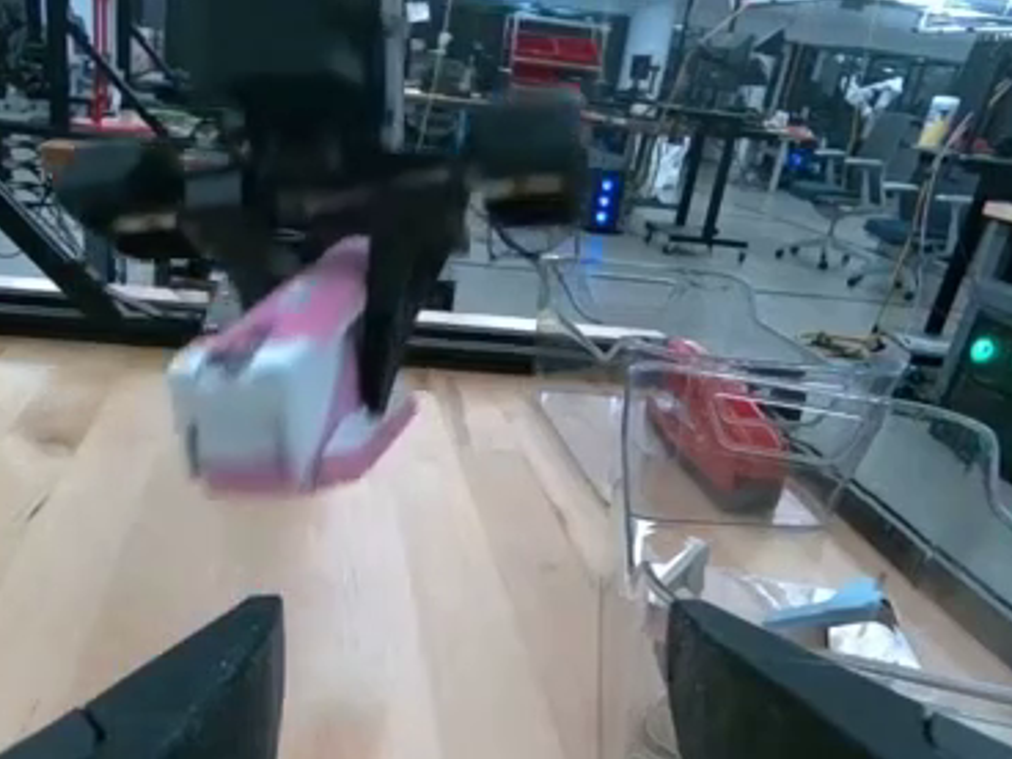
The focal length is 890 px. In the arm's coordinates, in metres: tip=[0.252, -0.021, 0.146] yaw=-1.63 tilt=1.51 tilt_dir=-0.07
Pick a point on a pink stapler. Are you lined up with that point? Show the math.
Pink stapler: at (284, 435)
Going straight down, the gripper lands: below the image
Gap right in the image: about -0.041 m
Gap up in the image: about 0.144 m
Image right, in the arm's axes = (cos(yaw), sin(yaw)) = (cos(-1.63), sin(-1.63)) = (-0.059, -0.998)
Image up, in the arm's axes = (-sin(yaw), cos(yaw)) = (0.998, -0.059)
Move = gap right * image right + gap up * image up = -0.041 * (-0.059, -0.998) + 0.144 * (0.998, -0.059) = (0.146, 0.032) m
New position = tip + move = (0.252, -0.021) + (0.146, 0.032) = (0.398, 0.011) m
Length of the move = sqrt(0.146^2 + 0.032^2) = 0.149 m
Lined up (within 0.02 m)? 0.149 >= 0.02, so no
